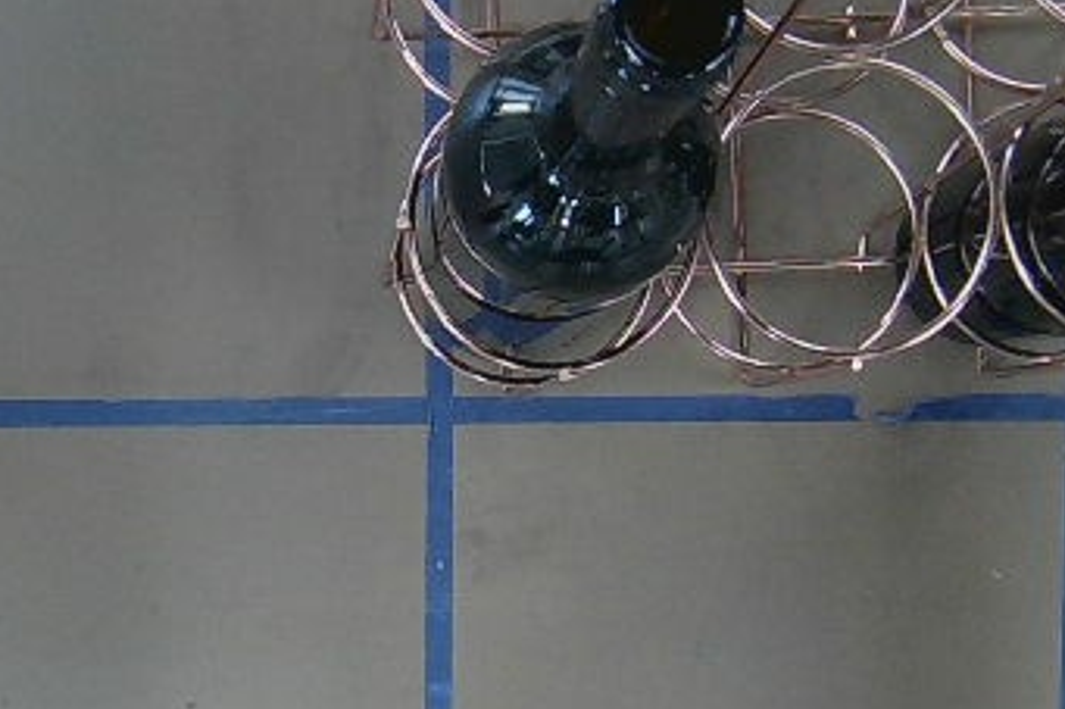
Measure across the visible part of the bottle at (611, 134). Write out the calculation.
Actual size ≈ 6.5 cm
Endpoints: (540, 33), (687, 243)
Size in the image = √((687 − 540)² + (243 − 33)²) = 256 px
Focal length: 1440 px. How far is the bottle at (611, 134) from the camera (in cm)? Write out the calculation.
Depth = focal length × actual size / size in the image = 1440 × 6.5 / 256 = 36.6 cm
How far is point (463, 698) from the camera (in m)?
0.541
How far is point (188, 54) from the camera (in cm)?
52.8
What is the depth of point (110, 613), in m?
0.539
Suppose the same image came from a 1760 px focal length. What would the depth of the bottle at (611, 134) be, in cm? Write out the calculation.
Depth = focal length × actual size / size in the image = 1760 × 6.5 / 256 = 44.7 cm
